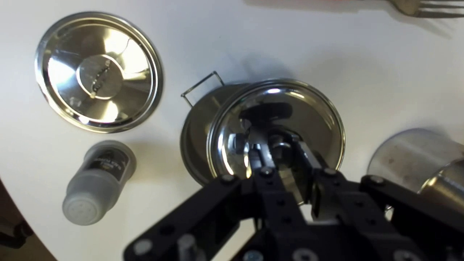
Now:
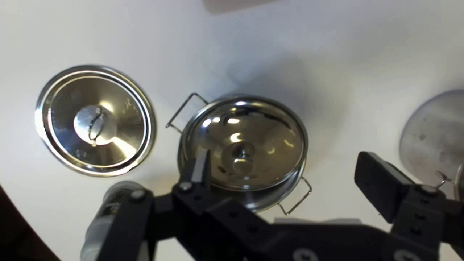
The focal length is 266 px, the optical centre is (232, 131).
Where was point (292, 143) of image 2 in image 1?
moved
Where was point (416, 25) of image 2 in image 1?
[409, 66]
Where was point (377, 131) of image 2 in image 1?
[354, 148]
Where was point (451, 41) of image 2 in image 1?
[431, 88]
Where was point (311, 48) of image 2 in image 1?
[322, 61]
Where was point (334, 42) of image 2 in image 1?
[342, 61]
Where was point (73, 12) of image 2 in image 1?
out of view
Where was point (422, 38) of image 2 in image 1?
[410, 78]
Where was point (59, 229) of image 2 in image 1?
[26, 175]
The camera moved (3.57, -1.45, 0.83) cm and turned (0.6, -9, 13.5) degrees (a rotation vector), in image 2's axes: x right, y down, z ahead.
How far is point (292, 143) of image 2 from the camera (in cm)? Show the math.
Match in image 1: it moved, so can't triangulate
Estimated depth ~ 19.3 cm
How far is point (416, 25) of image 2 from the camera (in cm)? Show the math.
Match in image 1: (409, 66)
Lens distortion: small
With the camera's turn undone = (409, 66) rotated by (-0.6, 9, -13.5) degrees = (452, 12)
Shift in x = 452 - 416 = 36 px
Pixels from centre = 452 - 232 = 220 px
Depth = (focal length * move right - pixels from centre * move ahead) / shift = (266 * 3.57 - 220 * 0.83) / 36 = (949.62 - 182.6) / 36 = 767.02 / 36 = 21.3 cm
